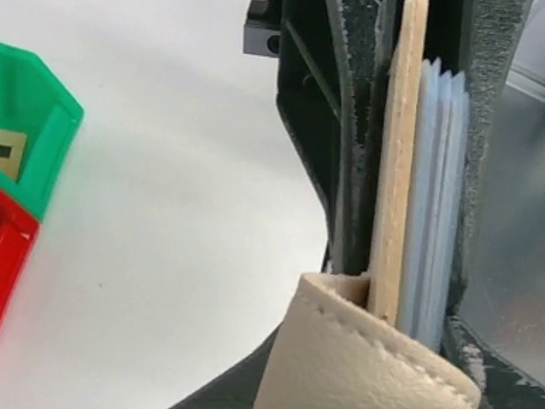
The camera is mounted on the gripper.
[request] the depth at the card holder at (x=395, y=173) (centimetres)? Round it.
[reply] Approximately 11 centimetres.
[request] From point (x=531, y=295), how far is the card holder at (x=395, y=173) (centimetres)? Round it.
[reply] Straight line: 61 centimetres.
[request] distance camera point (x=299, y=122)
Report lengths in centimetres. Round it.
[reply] It's roughly 17 centimetres from the lens.
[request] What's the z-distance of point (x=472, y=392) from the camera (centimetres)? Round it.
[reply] Looks like 8 centimetres.
